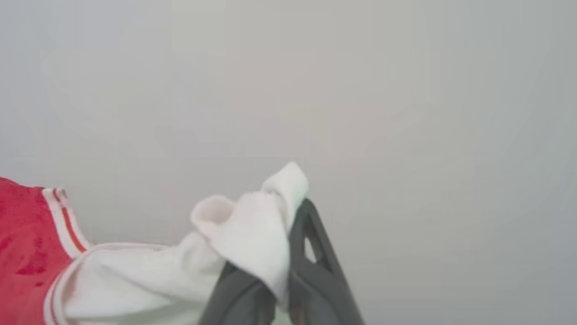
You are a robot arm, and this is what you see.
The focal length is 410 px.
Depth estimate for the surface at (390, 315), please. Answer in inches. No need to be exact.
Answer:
24 inches.
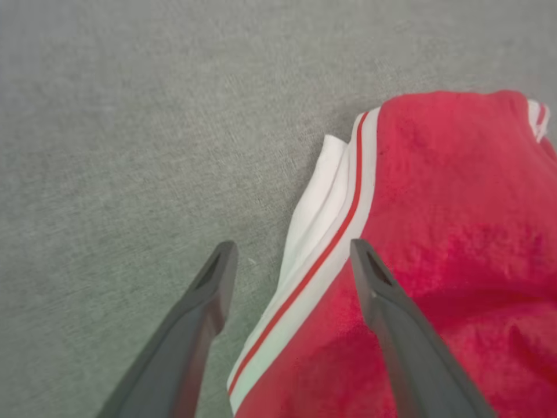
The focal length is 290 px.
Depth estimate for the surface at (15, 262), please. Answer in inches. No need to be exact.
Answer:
5 inches.
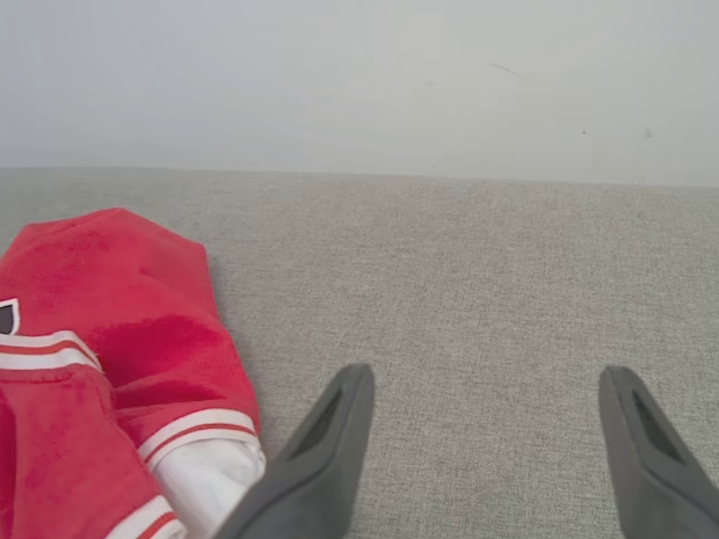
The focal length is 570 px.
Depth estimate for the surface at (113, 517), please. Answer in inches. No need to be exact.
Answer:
8 inches.
